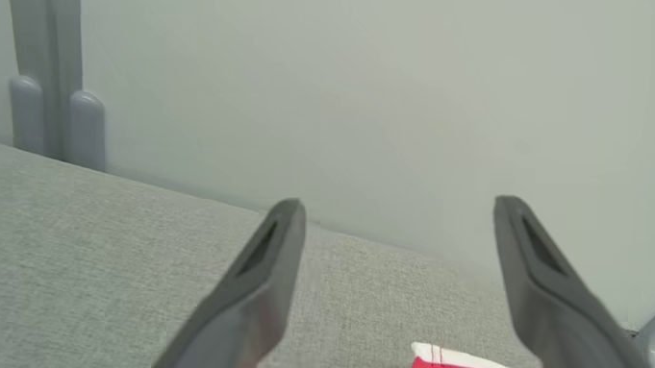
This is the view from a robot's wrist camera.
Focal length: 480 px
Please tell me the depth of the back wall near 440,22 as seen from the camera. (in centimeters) ~51.0 centimetres
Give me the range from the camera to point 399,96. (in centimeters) ~56.9 centimetres
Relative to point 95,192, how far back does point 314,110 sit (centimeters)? ~25.6 centimetres
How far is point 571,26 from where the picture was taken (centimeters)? ~49.5 centimetres
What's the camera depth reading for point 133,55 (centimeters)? ~57.8 centimetres
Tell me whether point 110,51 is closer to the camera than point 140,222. no
